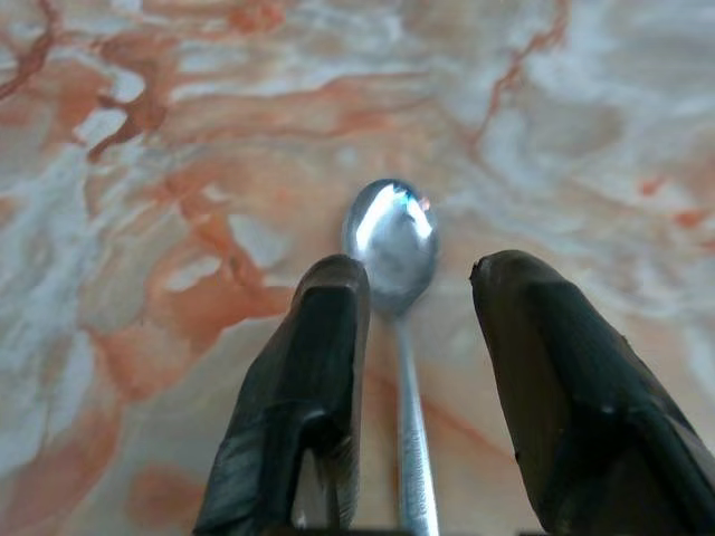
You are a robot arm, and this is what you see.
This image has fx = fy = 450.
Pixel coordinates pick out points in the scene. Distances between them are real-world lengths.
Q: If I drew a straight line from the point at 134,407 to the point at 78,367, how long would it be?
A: Straight line: 2.7 centimetres.
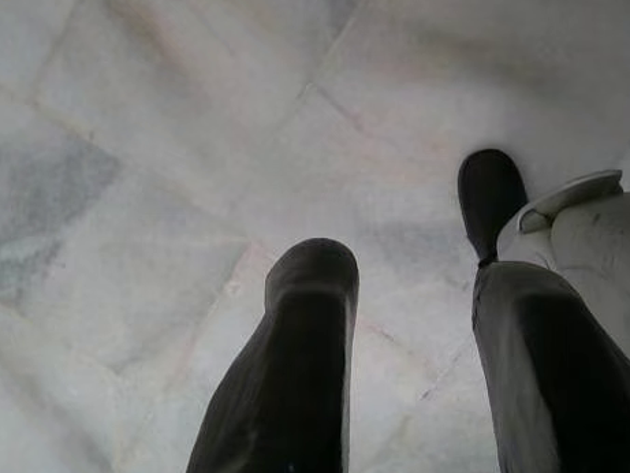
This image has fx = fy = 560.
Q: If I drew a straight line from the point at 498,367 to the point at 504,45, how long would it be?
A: Straight line: 54.3 centimetres.
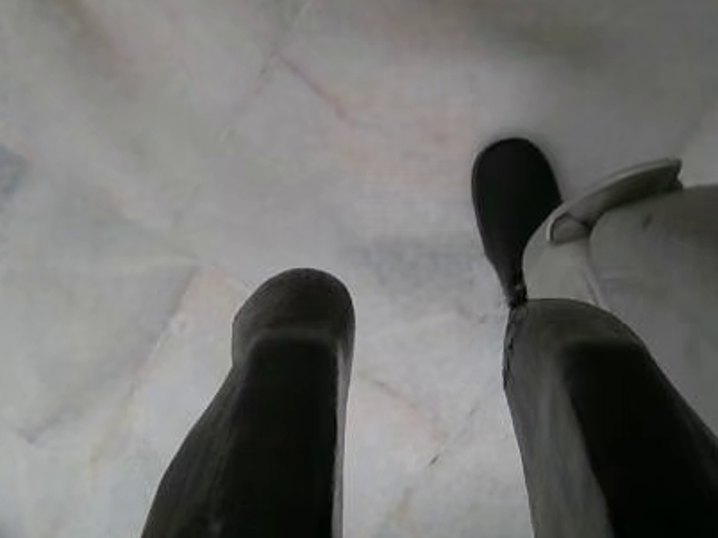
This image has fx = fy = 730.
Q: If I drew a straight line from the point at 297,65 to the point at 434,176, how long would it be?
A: Straight line: 14.7 centimetres.
